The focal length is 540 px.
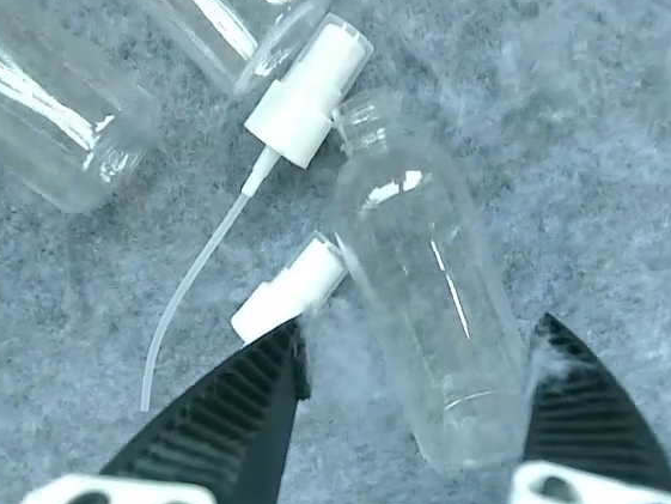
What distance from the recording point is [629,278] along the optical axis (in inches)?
7.23

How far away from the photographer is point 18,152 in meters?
0.179

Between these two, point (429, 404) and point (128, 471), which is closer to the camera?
point (128, 471)

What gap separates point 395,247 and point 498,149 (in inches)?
1.80

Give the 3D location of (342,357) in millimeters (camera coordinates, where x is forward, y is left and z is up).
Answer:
(192, -3, -37)

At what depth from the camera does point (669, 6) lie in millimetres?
166

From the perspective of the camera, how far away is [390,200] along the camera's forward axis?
0.174 meters

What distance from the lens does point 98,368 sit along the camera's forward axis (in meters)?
0.196

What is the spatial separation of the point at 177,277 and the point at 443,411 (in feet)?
0.339

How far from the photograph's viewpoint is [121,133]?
6.98 inches

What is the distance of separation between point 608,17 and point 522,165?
0.165 ft

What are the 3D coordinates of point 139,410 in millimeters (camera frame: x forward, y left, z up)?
(199, 72, -58)

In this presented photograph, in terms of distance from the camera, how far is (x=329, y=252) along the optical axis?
0.594 feet

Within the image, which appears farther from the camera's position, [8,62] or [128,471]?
[8,62]

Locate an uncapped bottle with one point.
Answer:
[431,275]

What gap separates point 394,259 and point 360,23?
2.96 inches

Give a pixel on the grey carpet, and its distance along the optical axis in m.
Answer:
[616,108], 0.172 m

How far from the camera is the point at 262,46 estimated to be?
17.0 cm
